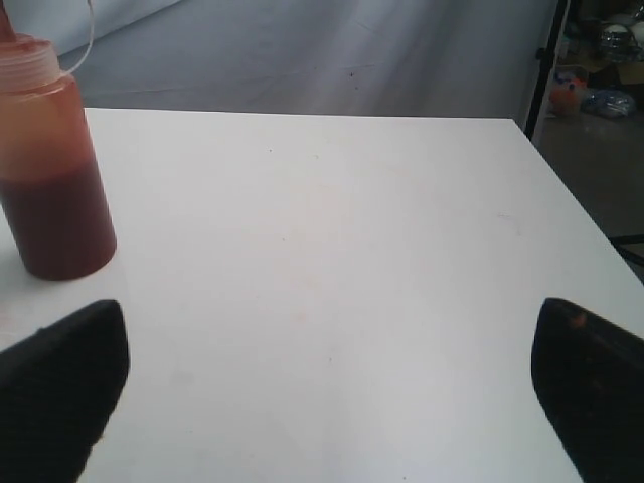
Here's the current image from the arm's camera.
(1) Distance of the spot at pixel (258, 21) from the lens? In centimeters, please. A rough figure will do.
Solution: 109
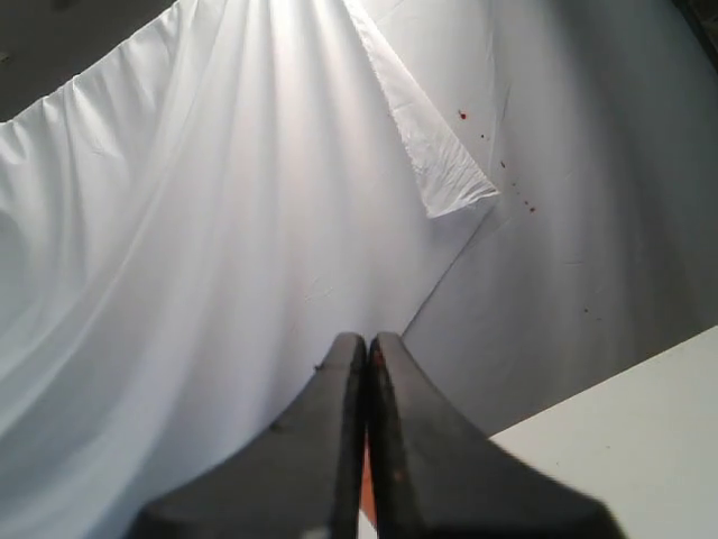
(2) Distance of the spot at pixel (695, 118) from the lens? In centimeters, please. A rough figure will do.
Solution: 107
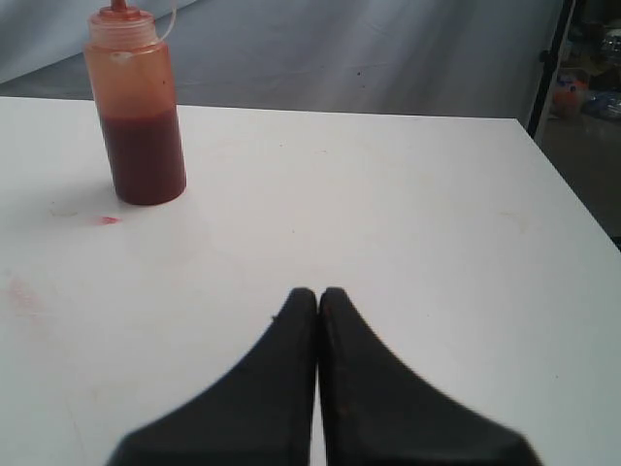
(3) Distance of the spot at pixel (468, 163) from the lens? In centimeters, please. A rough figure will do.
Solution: 57
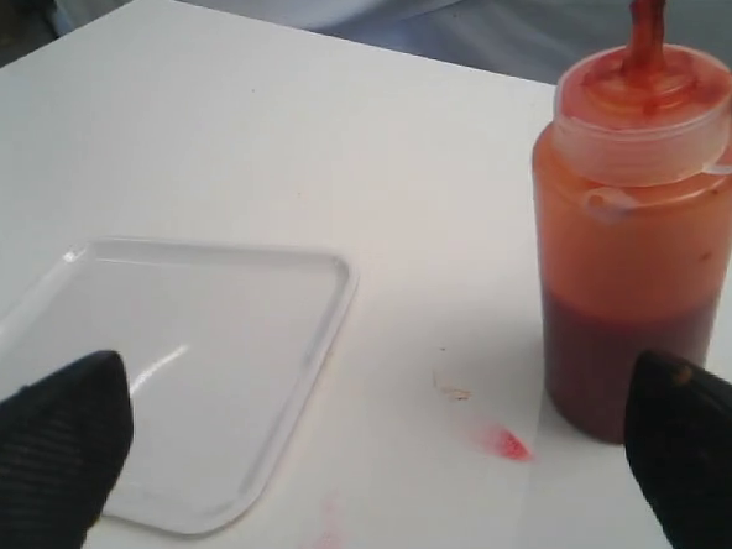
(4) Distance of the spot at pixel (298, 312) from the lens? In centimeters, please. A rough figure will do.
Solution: 40
